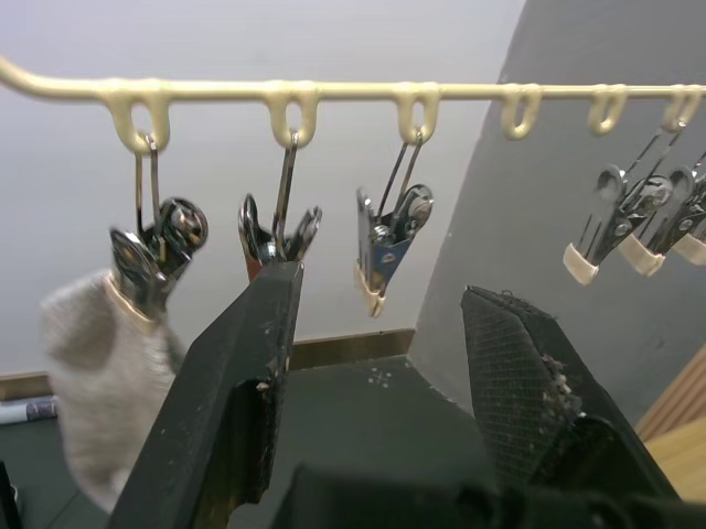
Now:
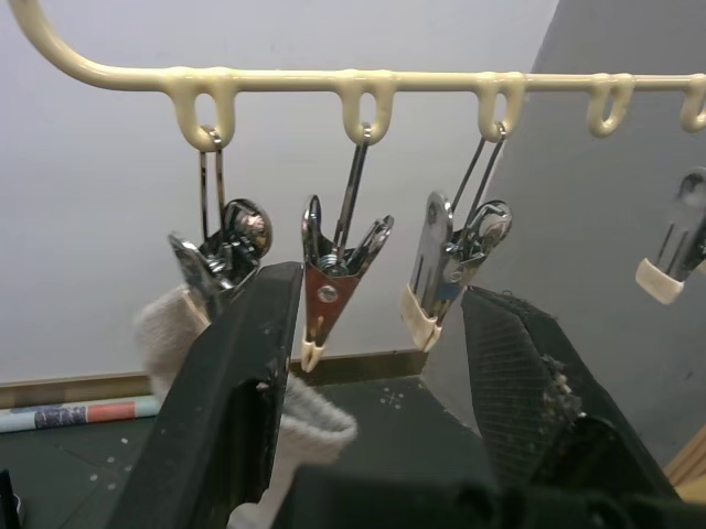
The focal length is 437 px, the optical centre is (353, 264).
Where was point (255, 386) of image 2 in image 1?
on the gripper
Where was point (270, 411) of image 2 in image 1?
on the gripper
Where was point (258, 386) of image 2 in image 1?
on the gripper
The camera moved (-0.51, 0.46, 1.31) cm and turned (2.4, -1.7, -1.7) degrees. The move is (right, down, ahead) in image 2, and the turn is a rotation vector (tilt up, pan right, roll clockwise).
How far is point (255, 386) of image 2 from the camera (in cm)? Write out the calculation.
In image 1: it moves with the camera, so can't triangulate
Depth by eye ~ 6.4 cm
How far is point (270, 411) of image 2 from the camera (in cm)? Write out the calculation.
In image 1: it moves with the camera, so can't triangulate
Depth by eye ~ 6.5 cm
